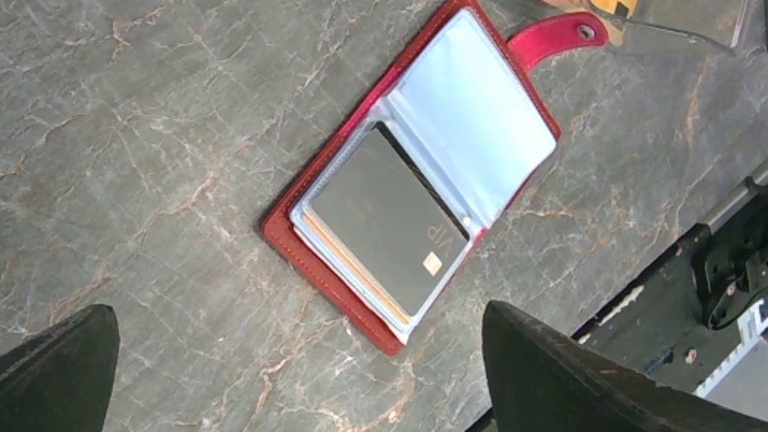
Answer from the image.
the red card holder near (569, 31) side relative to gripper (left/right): right
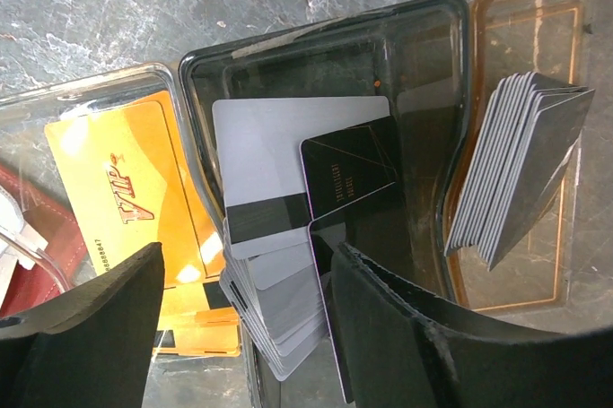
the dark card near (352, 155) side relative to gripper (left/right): right
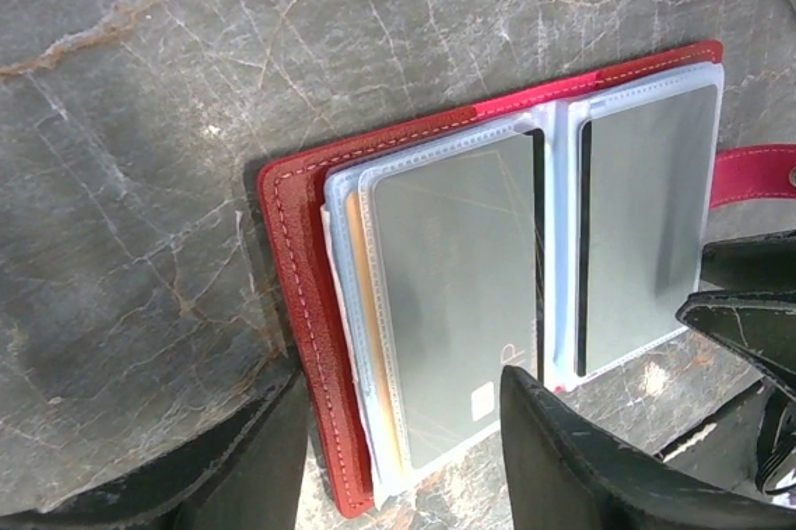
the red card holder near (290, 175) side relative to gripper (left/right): left
